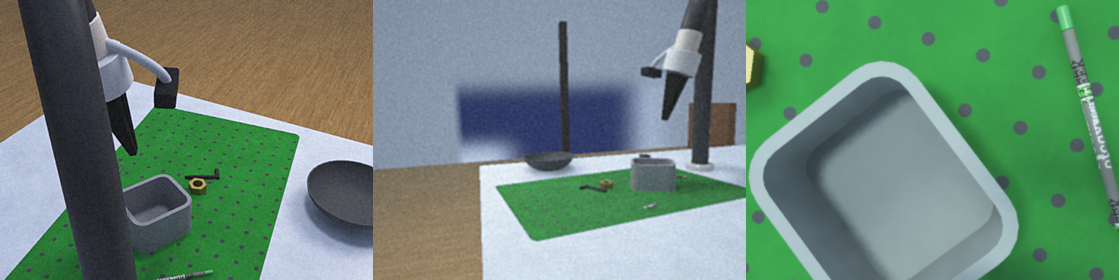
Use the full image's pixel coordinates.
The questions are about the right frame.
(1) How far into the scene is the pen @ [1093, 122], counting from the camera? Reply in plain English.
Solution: The pen @ [1093, 122] appears at a camera distance of 28.8 cm.
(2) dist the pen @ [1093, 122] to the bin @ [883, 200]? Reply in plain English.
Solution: The segment joining the pen @ [1093, 122] and the bin @ [883, 200] has a length of 13.5 cm.
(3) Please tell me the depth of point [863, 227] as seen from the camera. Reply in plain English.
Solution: The z-distance from the camera to point [863, 227] is 30.0 cm.
